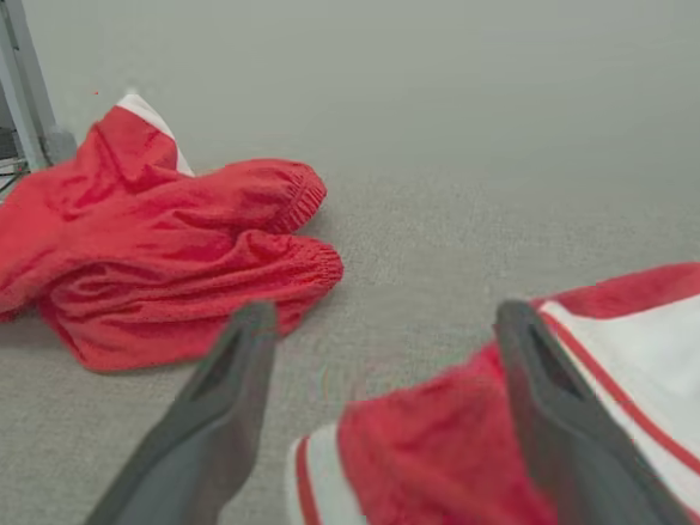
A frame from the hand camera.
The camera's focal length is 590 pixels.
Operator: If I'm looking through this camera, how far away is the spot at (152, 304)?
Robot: Roughly 23.8 centimeters from the viewpoint.
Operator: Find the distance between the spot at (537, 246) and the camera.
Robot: Roughly 31.6 centimeters from the viewpoint.
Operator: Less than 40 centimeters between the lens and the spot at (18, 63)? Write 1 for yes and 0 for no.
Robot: 0
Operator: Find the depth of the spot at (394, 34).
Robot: About 66.8 centimeters from the camera.
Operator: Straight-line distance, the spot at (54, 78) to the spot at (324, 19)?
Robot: Approximately 40.3 centimeters.
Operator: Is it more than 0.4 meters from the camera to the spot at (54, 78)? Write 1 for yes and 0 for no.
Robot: 1
